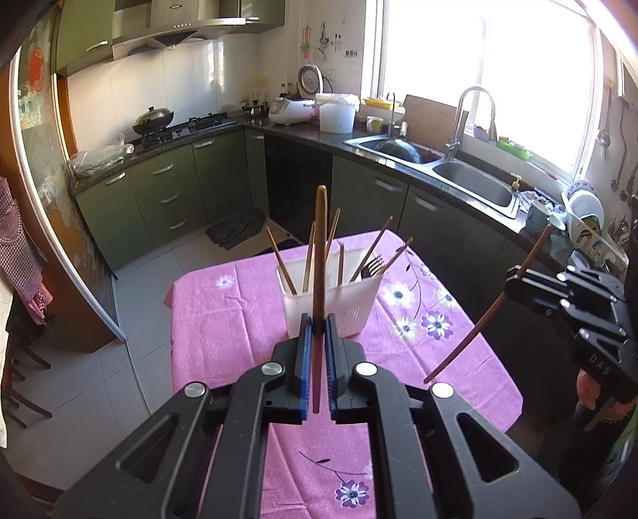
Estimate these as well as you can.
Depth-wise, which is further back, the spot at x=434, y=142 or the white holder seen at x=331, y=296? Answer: The spot at x=434, y=142
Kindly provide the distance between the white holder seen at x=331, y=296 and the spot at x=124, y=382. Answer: About 1337 millimetres
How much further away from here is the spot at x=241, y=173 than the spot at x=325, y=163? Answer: About 636 millimetres
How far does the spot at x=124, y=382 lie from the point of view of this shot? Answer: About 887 millimetres
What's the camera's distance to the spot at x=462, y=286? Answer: About 827 millimetres
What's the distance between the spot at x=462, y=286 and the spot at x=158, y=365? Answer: About 1477 millimetres
